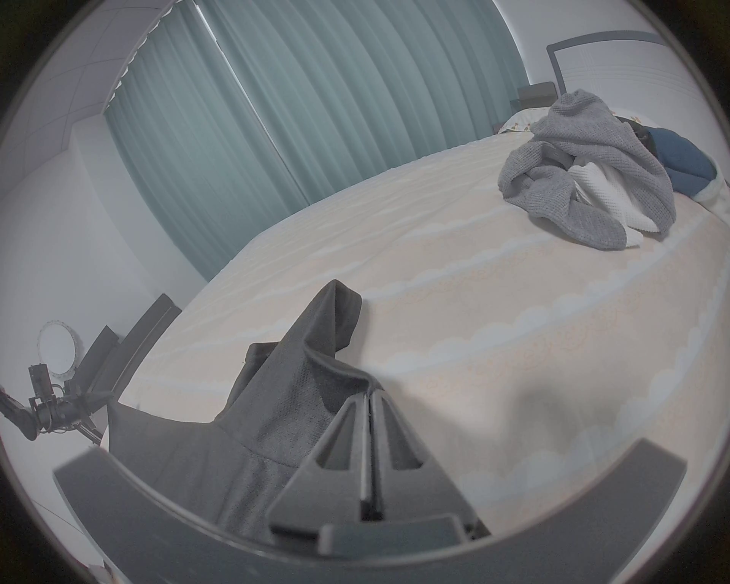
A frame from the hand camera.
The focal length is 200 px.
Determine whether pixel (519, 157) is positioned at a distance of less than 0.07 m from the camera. no
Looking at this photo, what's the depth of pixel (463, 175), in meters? 0.350 m
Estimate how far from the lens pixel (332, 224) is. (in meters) 0.452 m
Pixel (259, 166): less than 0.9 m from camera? no
